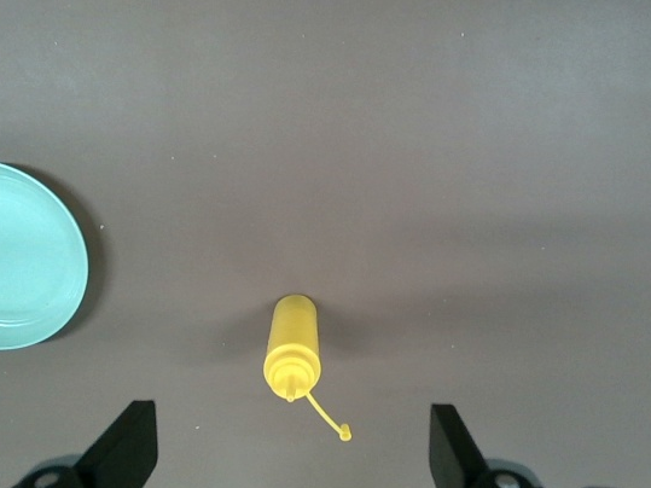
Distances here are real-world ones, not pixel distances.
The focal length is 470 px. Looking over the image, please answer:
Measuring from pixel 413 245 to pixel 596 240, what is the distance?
0.207 meters

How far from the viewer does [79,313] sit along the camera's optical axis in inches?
20.18

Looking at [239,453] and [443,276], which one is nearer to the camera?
[443,276]

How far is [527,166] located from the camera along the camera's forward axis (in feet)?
1.622

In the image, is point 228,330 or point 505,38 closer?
point 505,38

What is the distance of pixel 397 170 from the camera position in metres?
0.490

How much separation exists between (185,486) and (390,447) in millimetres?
256

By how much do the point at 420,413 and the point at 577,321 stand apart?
213 millimetres

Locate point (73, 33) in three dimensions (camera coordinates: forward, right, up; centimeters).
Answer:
(44.7, -24.3, 20.3)

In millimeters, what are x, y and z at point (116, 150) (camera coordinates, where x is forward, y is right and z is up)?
(474, -212, 95)

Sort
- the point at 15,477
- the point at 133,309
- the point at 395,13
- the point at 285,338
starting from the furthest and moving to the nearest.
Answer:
1. the point at 15,477
2. the point at 133,309
3. the point at 395,13
4. the point at 285,338

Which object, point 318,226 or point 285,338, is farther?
point 318,226

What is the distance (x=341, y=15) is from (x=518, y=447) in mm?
541

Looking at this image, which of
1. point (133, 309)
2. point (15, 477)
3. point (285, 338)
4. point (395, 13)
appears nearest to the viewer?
point (285, 338)

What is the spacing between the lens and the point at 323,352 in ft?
1.754

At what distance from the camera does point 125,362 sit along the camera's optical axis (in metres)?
0.528

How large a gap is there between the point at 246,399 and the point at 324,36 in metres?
0.405

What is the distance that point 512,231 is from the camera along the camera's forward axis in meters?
0.510

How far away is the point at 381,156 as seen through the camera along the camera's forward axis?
1.595 feet

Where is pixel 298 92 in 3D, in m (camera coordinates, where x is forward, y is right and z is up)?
(0.468, -0.027, 0.152)

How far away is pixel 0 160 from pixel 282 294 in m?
0.318

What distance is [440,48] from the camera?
46.4cm

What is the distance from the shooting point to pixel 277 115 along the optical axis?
0.472m
